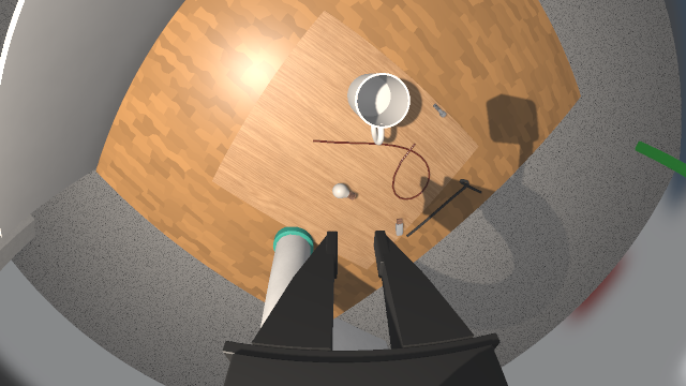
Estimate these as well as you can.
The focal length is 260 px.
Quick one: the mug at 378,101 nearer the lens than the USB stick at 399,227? yep
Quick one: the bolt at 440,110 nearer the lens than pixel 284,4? nope
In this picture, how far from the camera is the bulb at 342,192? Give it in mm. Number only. 489
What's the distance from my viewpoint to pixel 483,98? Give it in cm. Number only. 45.9
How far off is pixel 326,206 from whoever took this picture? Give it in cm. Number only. 53.1
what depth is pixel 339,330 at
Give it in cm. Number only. 170.3
